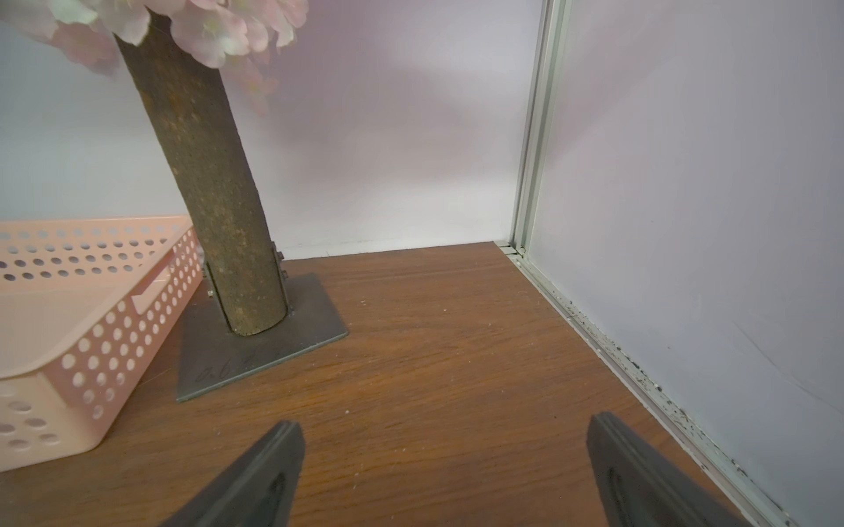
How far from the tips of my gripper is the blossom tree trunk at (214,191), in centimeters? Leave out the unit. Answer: 25.5
